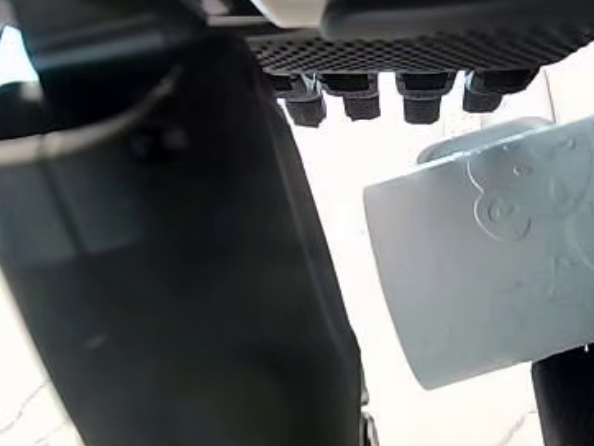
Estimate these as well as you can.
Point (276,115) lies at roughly 7 cm from the camera.
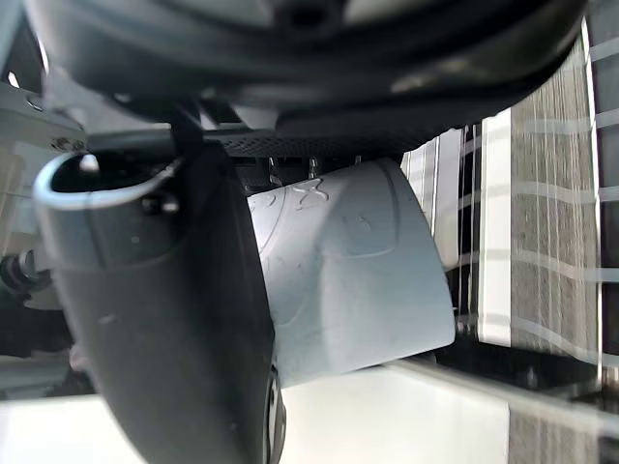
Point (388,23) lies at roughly 4 cm from the camera.
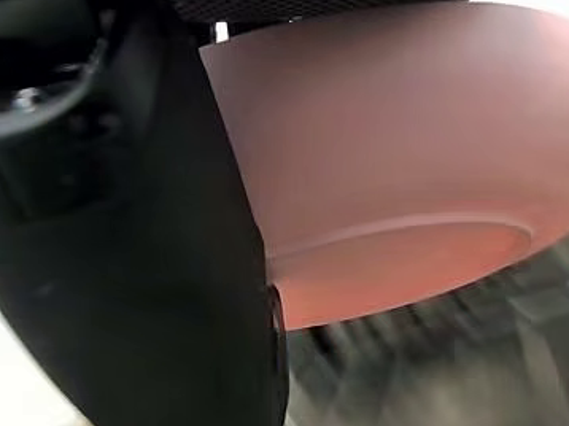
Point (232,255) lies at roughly 6 cm from the camera.
